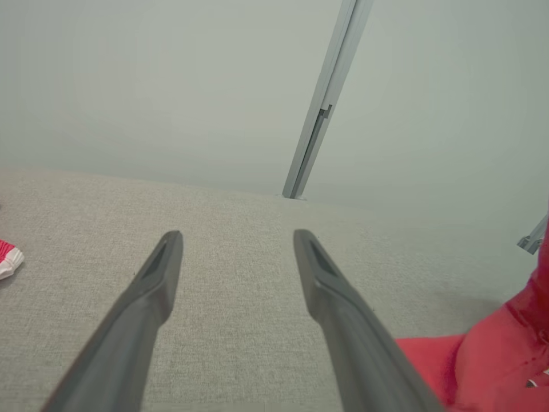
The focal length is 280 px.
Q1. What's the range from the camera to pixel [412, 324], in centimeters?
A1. About 27.6 cm.

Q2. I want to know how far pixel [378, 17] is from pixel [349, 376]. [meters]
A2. About 0.775 m.

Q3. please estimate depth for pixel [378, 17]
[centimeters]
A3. About 65.2 cm.

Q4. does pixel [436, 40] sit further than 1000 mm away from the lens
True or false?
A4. False.

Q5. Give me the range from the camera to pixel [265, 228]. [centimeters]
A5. About 35.9 cm.

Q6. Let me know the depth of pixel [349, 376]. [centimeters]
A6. About 6.1 cm.

